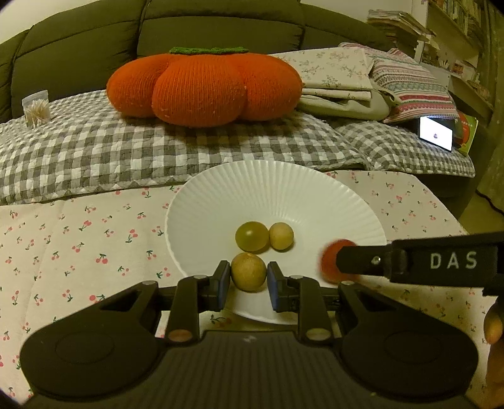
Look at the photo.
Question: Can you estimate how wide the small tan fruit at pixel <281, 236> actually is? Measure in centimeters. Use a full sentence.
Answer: The real-world width of the small tan fruit at pixel <281, 236> is close to 2.4 cm.

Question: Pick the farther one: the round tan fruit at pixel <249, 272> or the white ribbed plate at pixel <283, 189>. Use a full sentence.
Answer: Comparing the round tan fruit at pixel <249, 272> with the white ribbed plate at pixel <283, 189>, the object at greater depth is the white ribbed plate.

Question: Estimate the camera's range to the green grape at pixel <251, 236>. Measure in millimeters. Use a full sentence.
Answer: From the viewpoint of this photo, the green grape at pixel <251, 236> is 215 mm away.

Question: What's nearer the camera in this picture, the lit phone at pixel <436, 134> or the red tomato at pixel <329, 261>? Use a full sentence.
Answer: In the comparison between the lit phone at pixel <436, 134> and the red tomato at pixel <329, 261>, the closer to the camera is the red tomato.

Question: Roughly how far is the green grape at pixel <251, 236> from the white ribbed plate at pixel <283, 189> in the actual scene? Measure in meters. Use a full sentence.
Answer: Between the green grape at pixel <251, 236> and the white ribbed plate at pixel <283, 189>, the distance is 0.091 m.

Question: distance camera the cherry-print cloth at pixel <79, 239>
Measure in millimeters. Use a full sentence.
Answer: Looking through the camera, the cherry-print cloth at pixel <79, 239> is about 214 mm away.

